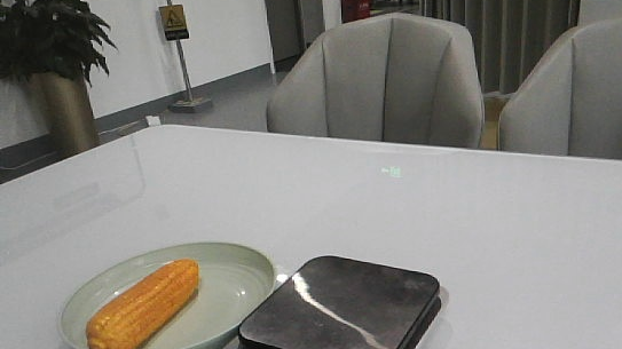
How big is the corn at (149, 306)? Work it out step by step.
True span ≈ 12.2 cm
Edge pixels: (89, 348), (198, 274)
Apparent span = √((198 - 89)² + (348 - 274)²) = 132 px
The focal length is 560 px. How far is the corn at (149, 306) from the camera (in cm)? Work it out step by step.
Distance from the camera = focal length · true span / apparent span = 560 · 12.2 / 132 = 51.8 cm
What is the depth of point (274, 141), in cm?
104.1
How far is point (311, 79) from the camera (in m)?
1.27
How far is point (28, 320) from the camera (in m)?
0.57
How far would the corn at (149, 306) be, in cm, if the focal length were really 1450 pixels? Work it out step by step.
Distance from the camera = focal length · true span / apparent span = 1450 · 12.2 / 132 = 134.0 cm
